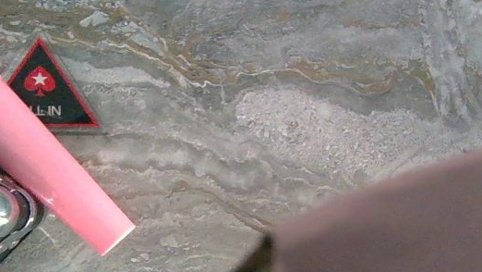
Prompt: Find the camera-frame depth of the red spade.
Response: Around 200mm.

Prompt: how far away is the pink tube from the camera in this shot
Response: Its depth is about 171mm.

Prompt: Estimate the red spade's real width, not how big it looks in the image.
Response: The red spade: about 14mm.

